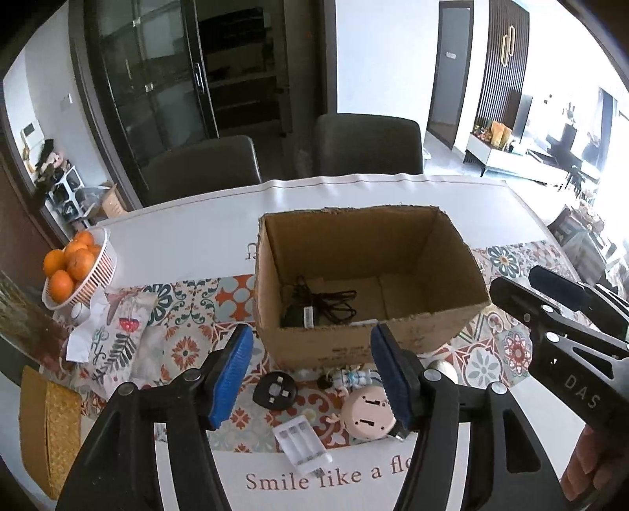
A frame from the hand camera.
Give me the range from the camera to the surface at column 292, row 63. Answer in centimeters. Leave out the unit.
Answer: 106.3
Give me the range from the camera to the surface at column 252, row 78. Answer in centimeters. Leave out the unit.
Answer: 228.4
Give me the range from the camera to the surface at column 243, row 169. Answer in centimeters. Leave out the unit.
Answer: 60.9
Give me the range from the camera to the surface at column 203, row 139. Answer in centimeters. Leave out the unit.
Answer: 128.9
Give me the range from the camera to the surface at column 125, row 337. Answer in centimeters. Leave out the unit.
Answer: 29.7
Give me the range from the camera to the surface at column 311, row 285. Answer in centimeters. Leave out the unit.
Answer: 37.8
